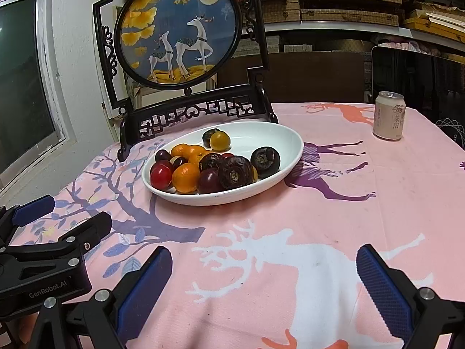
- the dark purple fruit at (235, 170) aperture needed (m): 0.039
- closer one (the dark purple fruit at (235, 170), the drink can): dark purple fruit
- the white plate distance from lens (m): 0.423
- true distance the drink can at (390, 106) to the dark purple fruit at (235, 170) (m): 0.319
